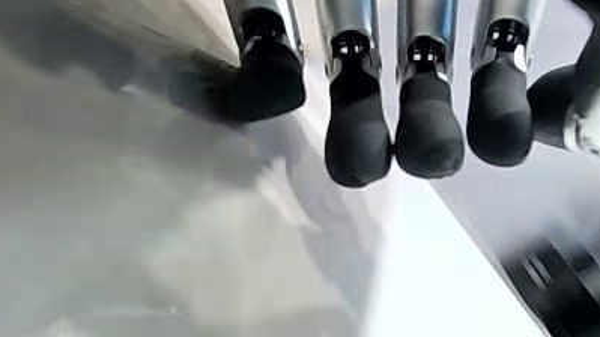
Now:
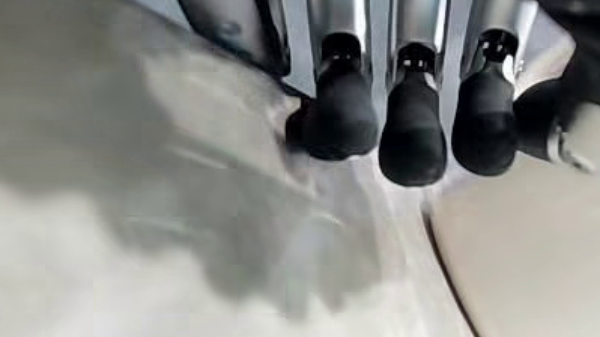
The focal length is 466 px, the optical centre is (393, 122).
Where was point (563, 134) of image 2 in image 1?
on the gripper
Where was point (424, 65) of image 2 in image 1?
on the gripper
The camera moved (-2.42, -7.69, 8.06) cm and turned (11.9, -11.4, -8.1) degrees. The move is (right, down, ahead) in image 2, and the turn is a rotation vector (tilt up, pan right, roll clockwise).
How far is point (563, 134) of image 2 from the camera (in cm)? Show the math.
Same point in image 1: it moves with the camera, so can't triangulate
Depth by eye ≈ 11.5 cm
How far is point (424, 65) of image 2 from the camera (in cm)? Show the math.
Same point in image 1: it moves with the camera, so can't triangulate
Depth by eye ≈ 14.4 cm
